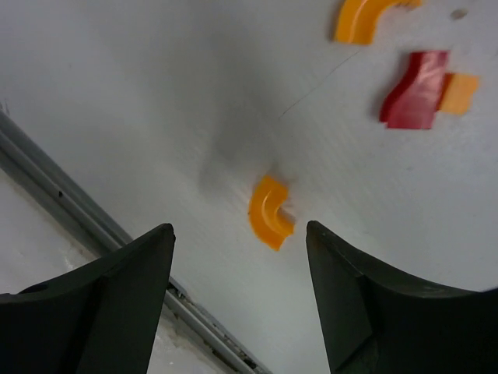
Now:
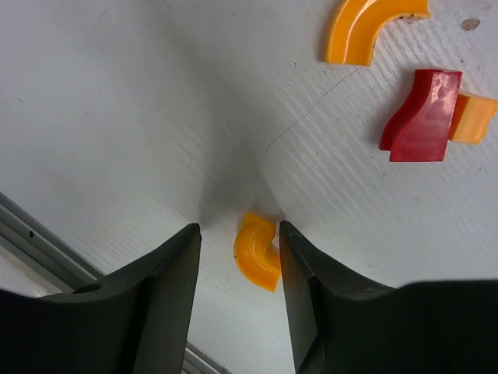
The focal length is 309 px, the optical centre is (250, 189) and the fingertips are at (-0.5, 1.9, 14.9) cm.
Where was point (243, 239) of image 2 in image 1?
[257, 200]
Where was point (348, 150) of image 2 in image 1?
[350, 121]
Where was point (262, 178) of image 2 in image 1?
[274, 145]
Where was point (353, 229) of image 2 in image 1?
[354, 196]
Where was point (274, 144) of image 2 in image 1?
[285, 114]
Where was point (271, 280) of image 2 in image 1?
[277, 240]
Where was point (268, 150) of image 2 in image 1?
[280, 119]
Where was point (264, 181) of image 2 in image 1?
[276, 148]
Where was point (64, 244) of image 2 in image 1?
[89, 204]
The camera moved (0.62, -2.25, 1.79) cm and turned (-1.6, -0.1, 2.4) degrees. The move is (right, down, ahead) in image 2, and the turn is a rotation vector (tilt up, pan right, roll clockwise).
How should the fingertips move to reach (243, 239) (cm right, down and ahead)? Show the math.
In image 1: (257, 200)
Lens distortion: small
Corrected for the turn = (257, 200) rotated by (1.6, 0.1, -2.4) degrees = (258, 191)
Parallax in y = 191 - 239 = -48 px
Pixels from centre = 191 - 189 = 2 px
Depth = (focal length × move down - pixels from centre × move ahead) / parallax = (309 × (-2.25) - 2 × 1.79) / (-48) = (-695.25 - 3.58) / (-48) = -698.83 / (-48) = 14.6 cm
Right of the camera = (x - centre x) × depth / focal length = (243 - 250) × 14.6 / 309 = -0.3 cm
Down from the camera = (y - centre y) × depth / focal length = (239 - 189) × 14.6 / 309 = 2.4 cm
Offset = (right, down, depth) - fingertips = (-0.3, 2.4, 14.6) - (-0.5, 1.9, 14.9) = (0.2, 0.5, -0.3) cm
Is that point where the fingertips would close? yes
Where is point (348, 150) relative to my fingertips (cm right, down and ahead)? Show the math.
In image 1: (350, 121)
Lens distortion: small
Corrected for the turn = (350, 121) rotated by (1.6, 0.1, -2.4) degrees = (348, 108)
Parallax in y = 108 - 150 = -42 px
Pixels from centre = 108 - 189 = -81 px
Depth = (focal length × move down - pixels from centre × move ahead) / parallax = (309 × (-2.25) - (-81) × 1.79) / (-42) = (-695.25 - (-144.99)) / (-42) = -550.26 / (-42) = 13.1 cm
Right of the camera = (x - centre x) × depth / focal length = (348 - 250) × 13.1 / 309 = 4.2 cm
Down from the camera = (y - centre y) × depth / focal length = (150 - 189) × 13.1 / 309 = -1.7 cm
Offset = (right, down, depth) - fingertips = (4.2, -1.7, 13.1) - (-0.5, 1.9, 14.9) = (4.7, -3.6, -1.8) cm
Is that point where the fingertips would close? no
